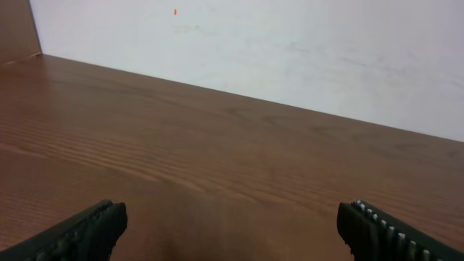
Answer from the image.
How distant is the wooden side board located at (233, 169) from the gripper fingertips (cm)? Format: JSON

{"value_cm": 29.1}

